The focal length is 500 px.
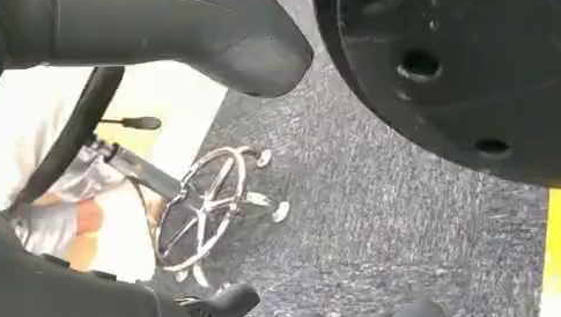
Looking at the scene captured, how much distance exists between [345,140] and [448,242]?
38.4 cm

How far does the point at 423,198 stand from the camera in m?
0.905

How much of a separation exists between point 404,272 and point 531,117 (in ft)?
2.584

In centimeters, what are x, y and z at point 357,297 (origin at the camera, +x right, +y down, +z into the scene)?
(14.0, 25.1, 88.4)

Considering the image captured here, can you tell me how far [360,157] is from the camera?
3.508 feet

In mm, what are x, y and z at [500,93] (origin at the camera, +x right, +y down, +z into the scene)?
(46, -14, 102)

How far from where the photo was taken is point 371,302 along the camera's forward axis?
0.860 m

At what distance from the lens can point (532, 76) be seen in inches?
3.78

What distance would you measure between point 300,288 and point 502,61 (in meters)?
0.933

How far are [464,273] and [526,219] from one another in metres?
0.128

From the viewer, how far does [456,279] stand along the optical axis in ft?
2.544

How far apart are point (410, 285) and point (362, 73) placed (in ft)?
2.551

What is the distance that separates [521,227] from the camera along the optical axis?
2.458 ft

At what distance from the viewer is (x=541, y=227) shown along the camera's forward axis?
725mm

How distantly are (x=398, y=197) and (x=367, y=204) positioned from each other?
6.9 centimetres

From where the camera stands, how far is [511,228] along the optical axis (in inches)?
29.83

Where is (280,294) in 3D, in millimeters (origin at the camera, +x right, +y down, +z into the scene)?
(1, 278, 1012)

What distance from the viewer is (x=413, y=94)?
0.113m
